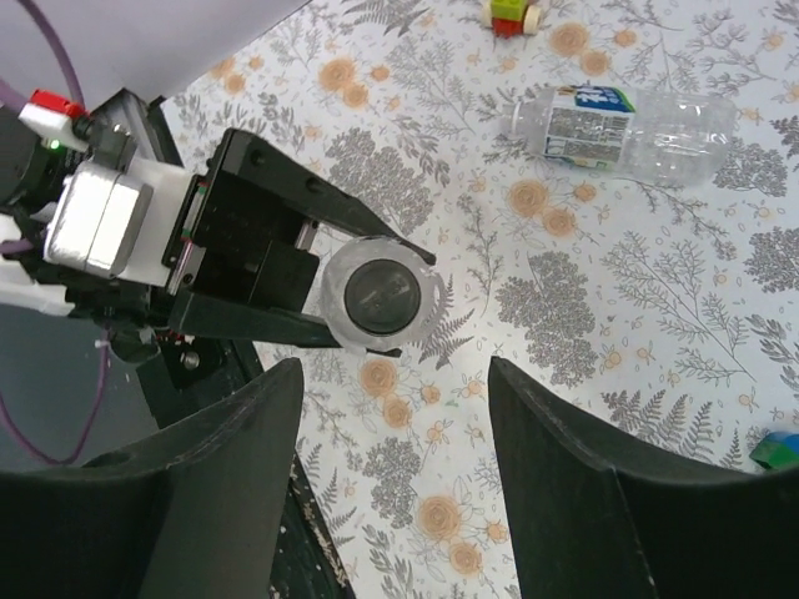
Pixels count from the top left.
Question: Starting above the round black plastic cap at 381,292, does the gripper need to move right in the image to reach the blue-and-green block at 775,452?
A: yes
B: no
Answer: A

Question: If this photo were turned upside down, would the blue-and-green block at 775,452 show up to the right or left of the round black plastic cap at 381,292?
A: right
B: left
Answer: B

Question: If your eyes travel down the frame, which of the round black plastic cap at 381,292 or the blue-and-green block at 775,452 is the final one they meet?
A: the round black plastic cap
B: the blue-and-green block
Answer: B

